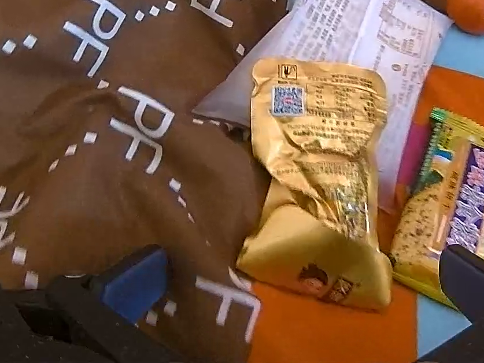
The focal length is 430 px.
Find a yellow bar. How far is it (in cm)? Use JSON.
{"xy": [461, 198], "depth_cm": 20.0}
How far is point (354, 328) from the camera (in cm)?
15.9
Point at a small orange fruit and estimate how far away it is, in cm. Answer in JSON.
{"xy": [473, 6], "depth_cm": 24.0}
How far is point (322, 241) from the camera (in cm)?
15.7
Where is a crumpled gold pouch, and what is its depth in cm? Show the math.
Pixel: (319, 180)
Endpoints: (312, 296), (332, 62)
Size in pixels = sqrt((332 - 312)^2 + (296 - 62)^2) = 235 px
Real size ≈ 9.9 cm
Depth = focal length * real size / size in pixels = 430 * 9.9 / 235 = 18.1 cm
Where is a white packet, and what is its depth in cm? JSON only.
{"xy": [351, 36], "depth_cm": 20.5}
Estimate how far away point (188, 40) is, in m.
0.20
